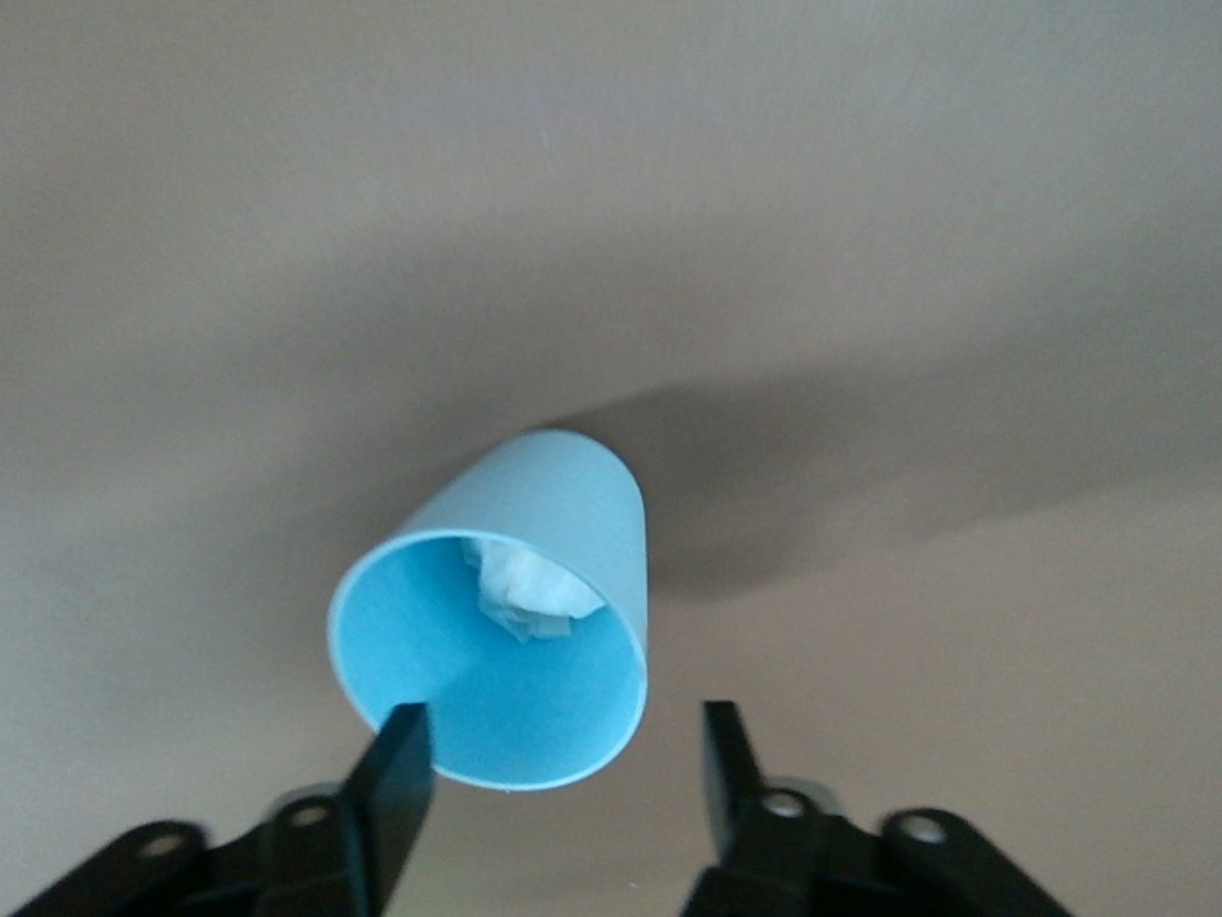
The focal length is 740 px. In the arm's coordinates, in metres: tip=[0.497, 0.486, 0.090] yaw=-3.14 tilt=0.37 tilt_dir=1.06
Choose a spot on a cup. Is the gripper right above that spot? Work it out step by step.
Cup: pixel (499, 633)
Going straight down, the gripper lands at: (629, 532)
Error right in the image ≈ -0.035 m
Error up in the image ≈ -0.019 m
Image right, in the arm's axes = (cos(yaw), sin(yaw)) = (cos(-3.14), sin(-3.14)) = (-1.000, -0.002)
Image up, in the arm's axes = (-sin(yaw), cos(yaw)) = (0.002, -1.000)
Move = error right × image right + error up × image up = -0.035 × (-1.000, -0.002) + (-0.019) × (0.002, -1.000) = (0.035, 0.019) m
New position = tip + move = (0.497, 0.486) + (0.035, 0.019) = (0.532, 0.505) m
Distance to move = √(0.035² + 0.019²) = 0.040 m
Lined up (within 0.02 m)? 0.040 ≥ 0.02, so no
